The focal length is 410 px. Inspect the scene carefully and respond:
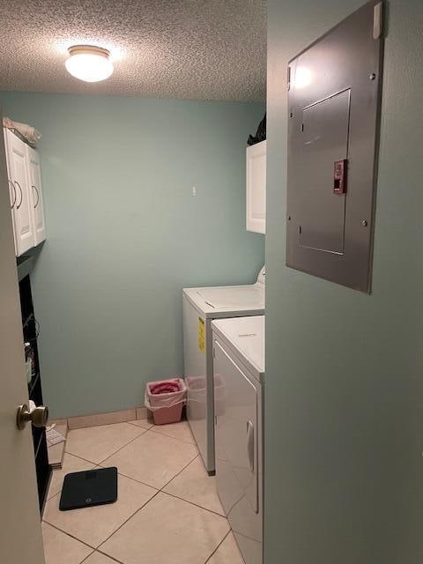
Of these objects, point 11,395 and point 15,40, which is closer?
point 11,395

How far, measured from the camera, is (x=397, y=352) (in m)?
0.80

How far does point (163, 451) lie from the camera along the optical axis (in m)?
2.74

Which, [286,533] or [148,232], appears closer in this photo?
[286,533]

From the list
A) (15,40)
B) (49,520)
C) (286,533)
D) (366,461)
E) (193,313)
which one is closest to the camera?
(366,461)

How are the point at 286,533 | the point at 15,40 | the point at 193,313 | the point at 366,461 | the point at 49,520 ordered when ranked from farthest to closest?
the point at 193,313, the point at 49,520, the point at 15,40, the point at 286,533, the point at 366,461

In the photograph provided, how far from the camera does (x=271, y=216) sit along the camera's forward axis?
1.39m

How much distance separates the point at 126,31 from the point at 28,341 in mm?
1684

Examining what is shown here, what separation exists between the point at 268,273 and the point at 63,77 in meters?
1.78

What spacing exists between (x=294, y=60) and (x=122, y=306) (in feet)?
7.25

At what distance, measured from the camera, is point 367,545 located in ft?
3.07

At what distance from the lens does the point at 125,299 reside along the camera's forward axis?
301cm

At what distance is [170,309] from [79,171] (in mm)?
1173

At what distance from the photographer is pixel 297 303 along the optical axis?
4.06 ft

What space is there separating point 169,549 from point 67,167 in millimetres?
2325

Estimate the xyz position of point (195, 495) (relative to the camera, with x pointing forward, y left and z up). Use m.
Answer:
(2.31, 0.09, -1.21)

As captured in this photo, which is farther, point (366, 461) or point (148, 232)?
point (148, 232)

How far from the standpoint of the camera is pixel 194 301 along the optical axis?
8.66 ft

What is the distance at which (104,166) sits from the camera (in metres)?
2.82

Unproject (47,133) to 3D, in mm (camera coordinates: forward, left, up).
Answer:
(2693, 1080, 976)

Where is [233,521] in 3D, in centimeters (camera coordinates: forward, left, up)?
(201, -11, -117)

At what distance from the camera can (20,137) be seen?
2.26 meters

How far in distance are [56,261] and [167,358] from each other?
1091 millimetres
